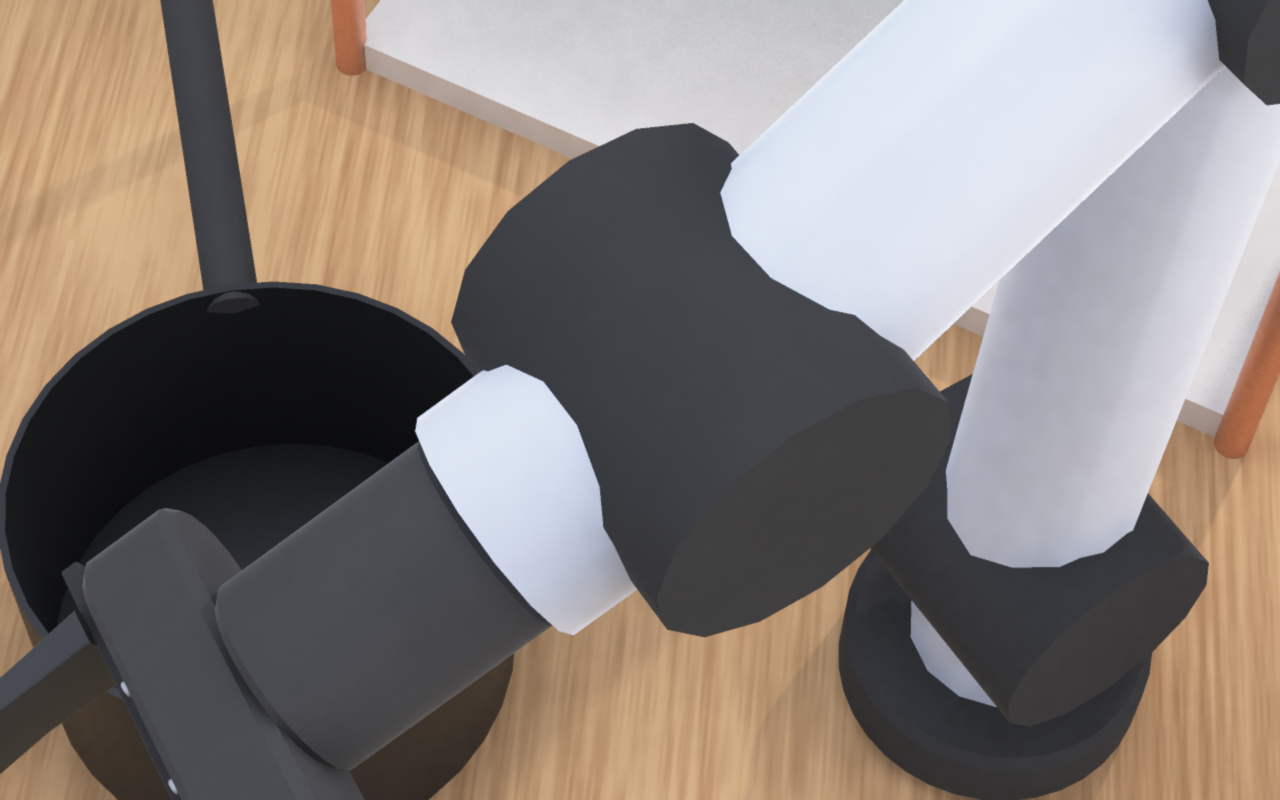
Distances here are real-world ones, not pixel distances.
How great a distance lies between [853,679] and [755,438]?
0.433 meters

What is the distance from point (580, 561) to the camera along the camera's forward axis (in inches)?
28.28

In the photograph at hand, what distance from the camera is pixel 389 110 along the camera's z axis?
1288 millimetres

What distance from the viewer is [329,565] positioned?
728mm

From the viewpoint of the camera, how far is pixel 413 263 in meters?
1.237

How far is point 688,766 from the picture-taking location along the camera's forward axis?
3.610 ft

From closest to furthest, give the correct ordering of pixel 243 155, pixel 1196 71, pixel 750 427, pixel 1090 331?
pixel 750 427
pixel 1196 71
pixel 1090 331
pixel 243 155

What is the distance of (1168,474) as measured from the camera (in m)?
1.188

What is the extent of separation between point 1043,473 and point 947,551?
0.080 m

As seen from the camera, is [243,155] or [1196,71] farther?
[243,155]

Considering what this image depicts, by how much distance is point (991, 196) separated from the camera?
2.342 ft

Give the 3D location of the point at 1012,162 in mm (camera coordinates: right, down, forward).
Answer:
(98, -63, 712)

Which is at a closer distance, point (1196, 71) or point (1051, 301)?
point (1196, 71)

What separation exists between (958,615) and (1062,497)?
83 millimetres

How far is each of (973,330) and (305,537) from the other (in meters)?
0.548

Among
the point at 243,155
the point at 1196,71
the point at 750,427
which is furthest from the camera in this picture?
the point at 243,155

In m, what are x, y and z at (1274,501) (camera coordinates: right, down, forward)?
(0.278, 0.045, 1.182)

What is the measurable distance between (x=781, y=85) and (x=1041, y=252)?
1.409 feet

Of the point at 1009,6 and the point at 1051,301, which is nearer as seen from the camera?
the point at 1009,6

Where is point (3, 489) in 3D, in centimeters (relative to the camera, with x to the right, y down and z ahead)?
(-24.3, 3.4, 102.8)

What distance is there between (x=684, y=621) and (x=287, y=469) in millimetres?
473

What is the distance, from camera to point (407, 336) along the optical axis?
1.087 m

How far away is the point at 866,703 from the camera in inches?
42.97
